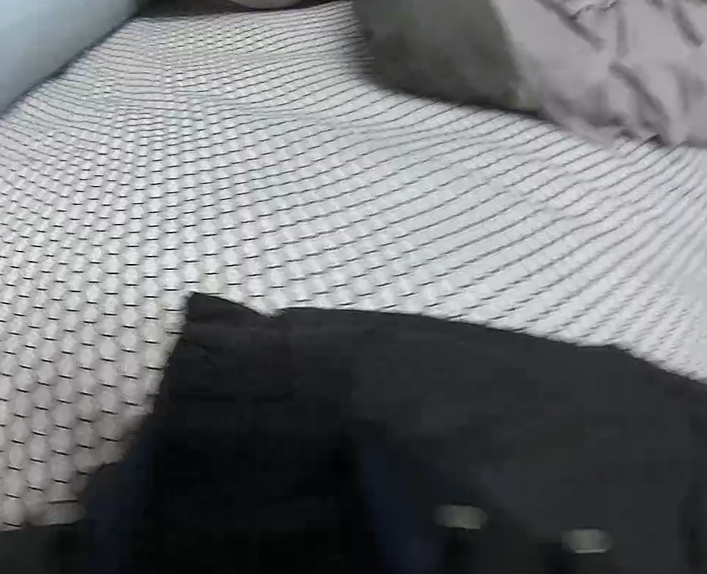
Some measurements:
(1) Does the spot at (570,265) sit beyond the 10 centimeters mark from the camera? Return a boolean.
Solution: True
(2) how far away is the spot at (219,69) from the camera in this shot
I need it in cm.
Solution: 30.0
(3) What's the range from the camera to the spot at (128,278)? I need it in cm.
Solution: 17.4
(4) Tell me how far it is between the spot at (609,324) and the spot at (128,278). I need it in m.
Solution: 0.225
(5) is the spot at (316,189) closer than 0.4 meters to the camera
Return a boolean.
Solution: True
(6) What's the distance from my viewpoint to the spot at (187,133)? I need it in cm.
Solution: 24.3
